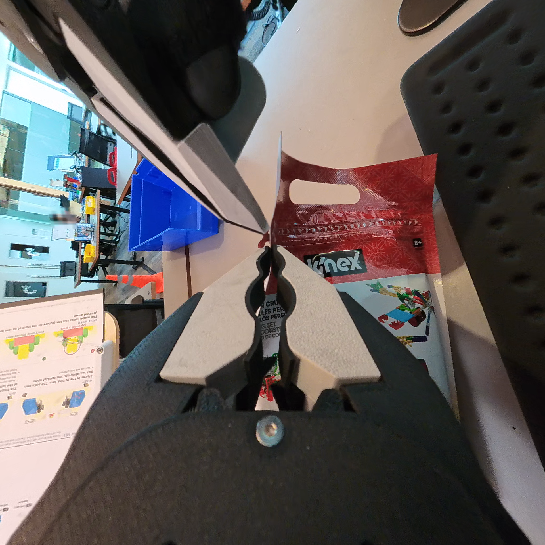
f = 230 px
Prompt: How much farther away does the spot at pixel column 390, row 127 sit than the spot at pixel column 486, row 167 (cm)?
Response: roughly 7.2 cm

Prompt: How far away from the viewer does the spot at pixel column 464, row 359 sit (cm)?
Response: roughly 18.9 cm

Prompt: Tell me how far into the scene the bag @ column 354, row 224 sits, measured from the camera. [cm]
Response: roughly 17.5 cm

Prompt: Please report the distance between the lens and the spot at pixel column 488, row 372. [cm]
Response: roughly 17.9 cm

